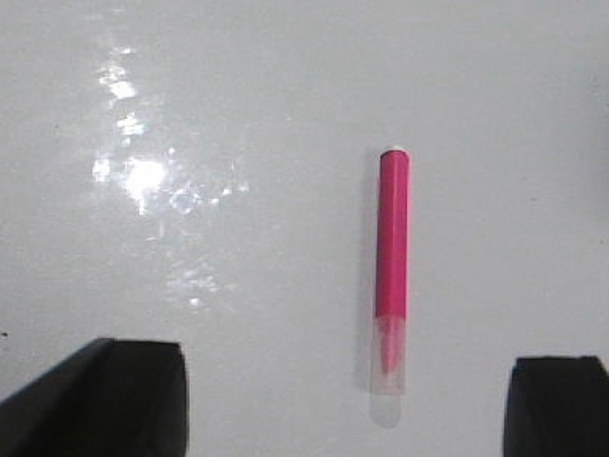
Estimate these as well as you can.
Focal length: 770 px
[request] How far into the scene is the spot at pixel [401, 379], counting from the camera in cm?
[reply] The camera sees the spot at pixel [401, 379] at a depth of 35.5cm.
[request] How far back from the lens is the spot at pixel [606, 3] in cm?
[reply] The spot at pixel [606, 3] appears at a camera distance of 49.5cm.
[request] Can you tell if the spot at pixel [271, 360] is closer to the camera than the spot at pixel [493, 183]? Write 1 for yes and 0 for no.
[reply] 1
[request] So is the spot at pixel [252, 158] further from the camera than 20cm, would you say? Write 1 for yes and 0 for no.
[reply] 1
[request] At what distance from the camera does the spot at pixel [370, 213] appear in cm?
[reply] The distance from the camera to the spot at pixel [370, 213] is 39.8cm.
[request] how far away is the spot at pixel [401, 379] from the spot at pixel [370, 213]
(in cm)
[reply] Measured point to point, the spot at pixel [370, 213] and the spot at pixel [401, 379] are 9.0cm apart.
